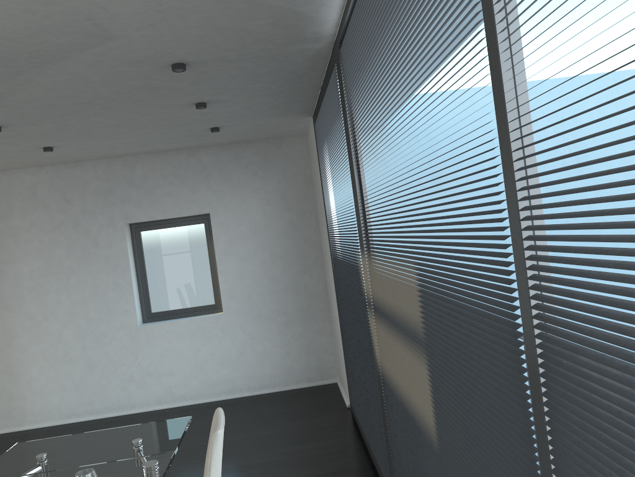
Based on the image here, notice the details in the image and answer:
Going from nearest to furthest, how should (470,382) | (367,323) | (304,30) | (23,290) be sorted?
(470,382), (304,30), (367,323), (23,290)

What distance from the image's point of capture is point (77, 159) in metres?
5.66

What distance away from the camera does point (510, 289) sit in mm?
1152

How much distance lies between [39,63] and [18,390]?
418 cm

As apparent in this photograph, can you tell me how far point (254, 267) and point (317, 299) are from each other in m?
0.77

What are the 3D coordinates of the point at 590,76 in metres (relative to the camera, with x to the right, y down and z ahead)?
(0.39, -0.23, 0.78)

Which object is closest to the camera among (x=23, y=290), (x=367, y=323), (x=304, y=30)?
(x=304, y=30)

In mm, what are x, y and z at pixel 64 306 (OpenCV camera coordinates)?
(-2654, 713, 5775)

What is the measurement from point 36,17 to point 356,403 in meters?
3.43

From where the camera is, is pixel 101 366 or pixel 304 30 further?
pixel 101 366

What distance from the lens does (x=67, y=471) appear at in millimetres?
2461

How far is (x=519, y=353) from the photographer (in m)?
1.14

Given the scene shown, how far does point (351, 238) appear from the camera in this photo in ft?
11.6

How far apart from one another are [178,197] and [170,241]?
0.53 m

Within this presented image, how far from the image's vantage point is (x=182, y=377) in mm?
5867

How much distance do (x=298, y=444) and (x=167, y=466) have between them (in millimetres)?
2153

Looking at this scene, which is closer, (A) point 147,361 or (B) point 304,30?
(B) point 304,30

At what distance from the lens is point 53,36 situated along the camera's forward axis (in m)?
2.54

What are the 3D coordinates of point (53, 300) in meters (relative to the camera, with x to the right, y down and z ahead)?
(-2.77, 0.65, 5.76)

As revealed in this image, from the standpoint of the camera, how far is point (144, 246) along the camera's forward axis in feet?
19.8

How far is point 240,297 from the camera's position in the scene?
5.90 meters

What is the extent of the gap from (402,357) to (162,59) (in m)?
2.04

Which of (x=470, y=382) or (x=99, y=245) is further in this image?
(x=99, y=245)
